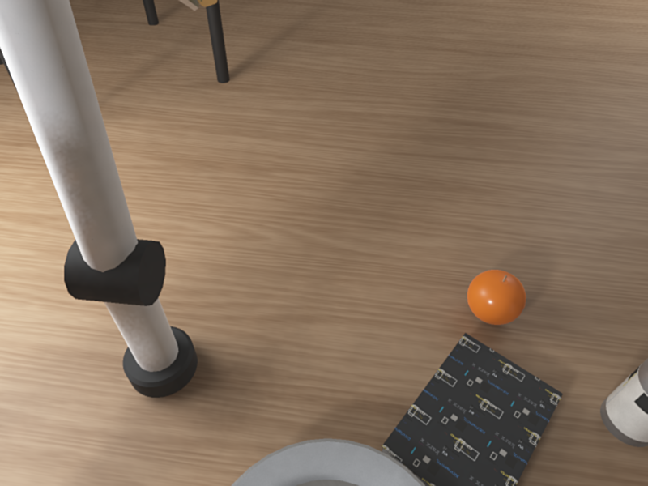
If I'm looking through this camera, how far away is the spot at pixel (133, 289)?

0.414 meters

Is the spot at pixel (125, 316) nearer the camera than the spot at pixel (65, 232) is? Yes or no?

yes

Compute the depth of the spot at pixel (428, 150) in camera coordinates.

0.899 meters

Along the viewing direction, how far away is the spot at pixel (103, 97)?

1.009 meters

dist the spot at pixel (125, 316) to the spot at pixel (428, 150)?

0.641 meters

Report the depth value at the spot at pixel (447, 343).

0.612 meters

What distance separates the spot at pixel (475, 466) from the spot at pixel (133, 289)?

0.379 meters

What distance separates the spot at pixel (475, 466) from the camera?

0.482 meters

